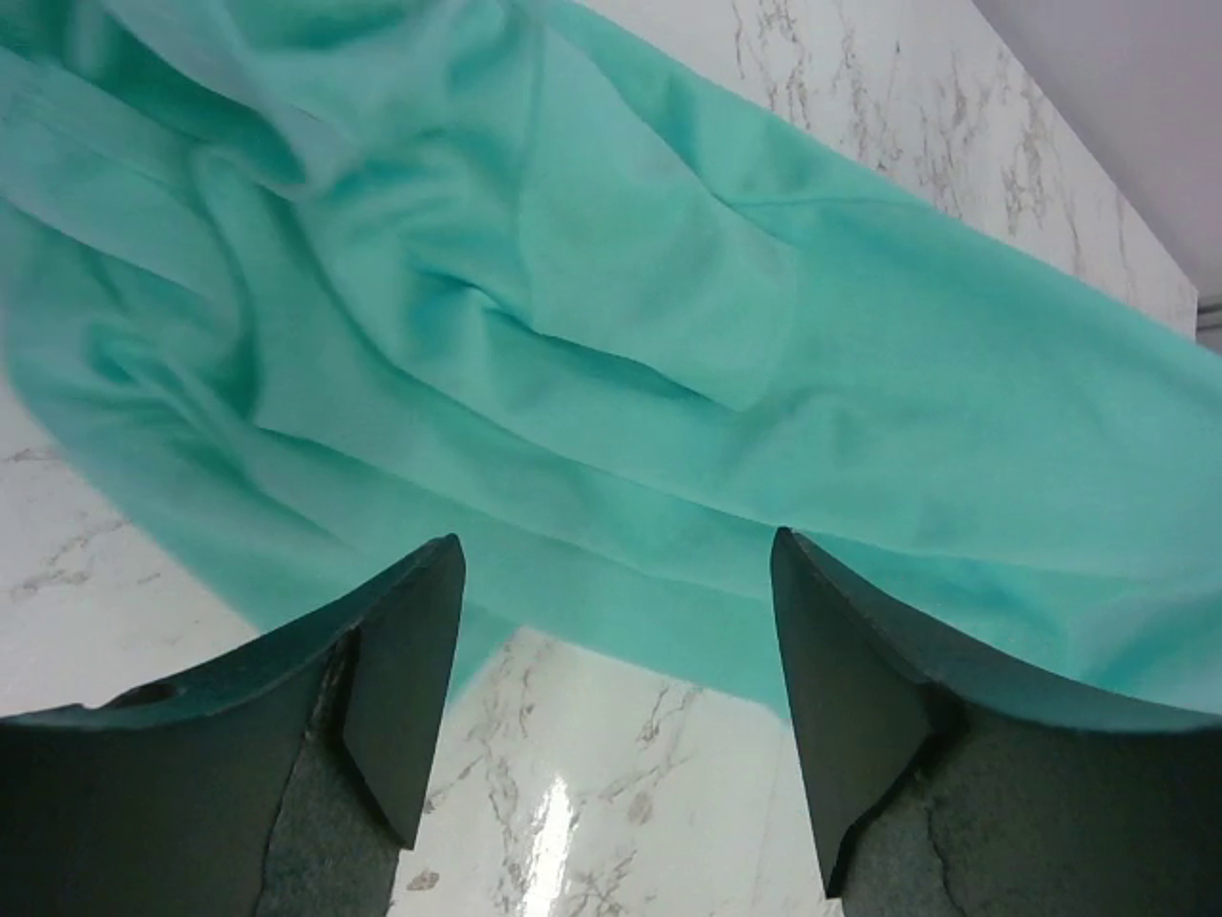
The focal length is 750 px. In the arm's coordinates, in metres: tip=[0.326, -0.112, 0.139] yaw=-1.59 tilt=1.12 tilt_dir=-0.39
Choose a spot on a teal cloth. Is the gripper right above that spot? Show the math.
Teal cloth: pixel (371, 277)
Spot straight below the gripper: (388, 554)
Offset right in the image ≈ -0.020 m
Offset up in the image ≈ 0.083 m
Image right, in the arm's axes = (cos(yaw), sin(yaw)) = (cos(-1.59), sin(-1.59)) = (-0.019, -1.000)
Image up, in the arm's axes = (-sin(yaw), cos(yaw)) = (1.000, -0.019)
Move = offset right × image right + offset up × image up = -0.020 × (-0.019, -1.000) + 0.083 × (1.000, -0.019) = (0.083, 0.018) m
Target = tip + move = (0.326, -0.112) + (0.083, 0.018) = (0.409, -0.094) m
Length of the move = √(0.083² + 0.018²) = 0.085 m
Lined up (within 0.02 m)? 0.085 ≥ 0.02, so no
